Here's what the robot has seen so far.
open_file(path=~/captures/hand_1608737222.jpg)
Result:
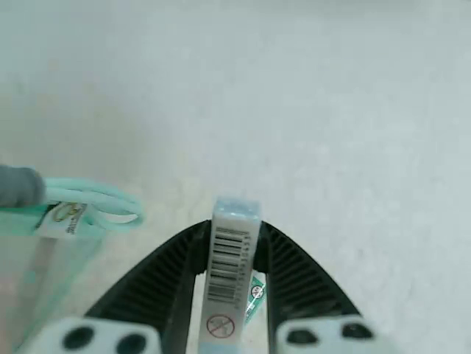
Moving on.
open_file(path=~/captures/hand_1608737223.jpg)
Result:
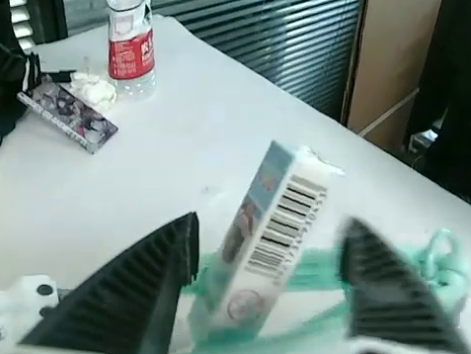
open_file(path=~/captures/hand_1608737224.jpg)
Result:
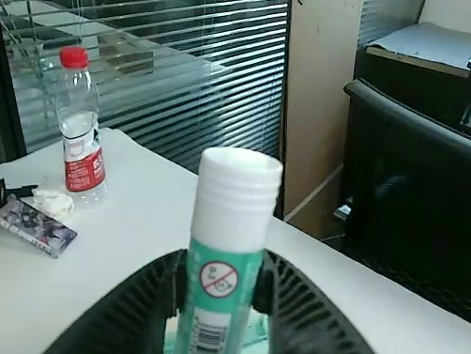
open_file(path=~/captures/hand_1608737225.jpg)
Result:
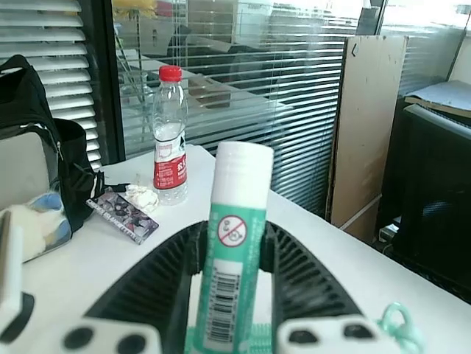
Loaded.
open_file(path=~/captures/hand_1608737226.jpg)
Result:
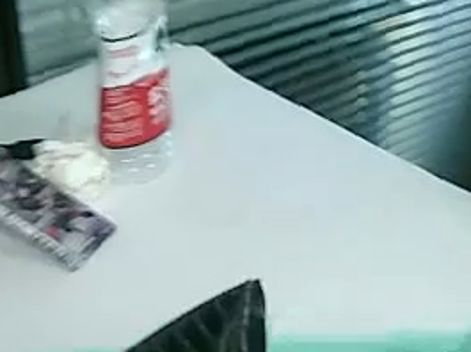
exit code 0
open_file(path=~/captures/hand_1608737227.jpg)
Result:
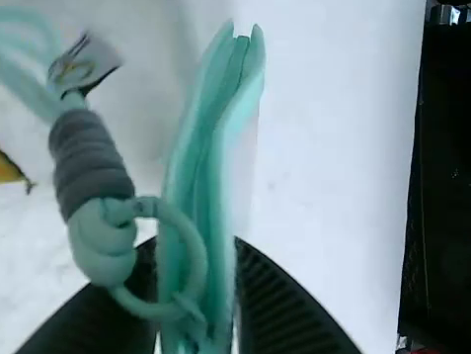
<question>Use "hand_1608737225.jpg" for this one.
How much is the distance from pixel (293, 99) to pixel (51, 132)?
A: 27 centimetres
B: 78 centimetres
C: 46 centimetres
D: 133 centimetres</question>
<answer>B</answer>
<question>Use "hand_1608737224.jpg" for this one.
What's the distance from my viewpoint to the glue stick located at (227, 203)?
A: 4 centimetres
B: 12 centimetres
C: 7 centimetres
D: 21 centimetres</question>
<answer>B</answer>
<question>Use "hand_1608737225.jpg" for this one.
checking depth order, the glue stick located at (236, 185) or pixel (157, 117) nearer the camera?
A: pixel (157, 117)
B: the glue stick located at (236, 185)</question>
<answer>B</answer>
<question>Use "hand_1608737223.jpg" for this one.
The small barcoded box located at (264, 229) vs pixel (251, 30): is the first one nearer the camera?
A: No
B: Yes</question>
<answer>B</answer>
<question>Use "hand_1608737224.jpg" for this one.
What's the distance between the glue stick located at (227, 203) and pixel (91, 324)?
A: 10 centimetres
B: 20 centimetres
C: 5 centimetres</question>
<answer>C</answer>
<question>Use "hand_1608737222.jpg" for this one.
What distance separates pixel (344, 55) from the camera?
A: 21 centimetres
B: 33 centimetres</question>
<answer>B</answer>
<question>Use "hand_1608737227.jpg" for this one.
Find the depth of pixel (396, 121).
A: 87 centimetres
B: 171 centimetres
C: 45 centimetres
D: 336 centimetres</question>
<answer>C</answer>
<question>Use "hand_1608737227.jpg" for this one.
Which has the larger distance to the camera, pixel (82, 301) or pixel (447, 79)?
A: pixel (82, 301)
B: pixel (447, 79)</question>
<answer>B</answer>
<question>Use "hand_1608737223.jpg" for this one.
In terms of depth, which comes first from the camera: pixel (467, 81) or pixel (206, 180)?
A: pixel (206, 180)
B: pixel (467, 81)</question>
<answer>A</answer>
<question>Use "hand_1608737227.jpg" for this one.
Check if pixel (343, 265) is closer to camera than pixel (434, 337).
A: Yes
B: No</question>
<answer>A</answer>
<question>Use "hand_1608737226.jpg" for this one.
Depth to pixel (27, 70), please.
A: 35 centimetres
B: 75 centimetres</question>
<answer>B</answer>
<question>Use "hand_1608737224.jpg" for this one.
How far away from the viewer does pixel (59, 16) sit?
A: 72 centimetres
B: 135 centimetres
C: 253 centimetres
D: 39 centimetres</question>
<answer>A</answer>
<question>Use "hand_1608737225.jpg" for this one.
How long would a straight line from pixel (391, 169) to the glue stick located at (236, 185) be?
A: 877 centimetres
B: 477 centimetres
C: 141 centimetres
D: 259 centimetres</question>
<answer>C</answer>
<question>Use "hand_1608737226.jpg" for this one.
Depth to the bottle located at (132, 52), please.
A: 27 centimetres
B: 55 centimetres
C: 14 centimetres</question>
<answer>B</answer>
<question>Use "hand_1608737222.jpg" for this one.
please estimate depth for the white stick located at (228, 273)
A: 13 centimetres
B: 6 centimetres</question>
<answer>A</answer>
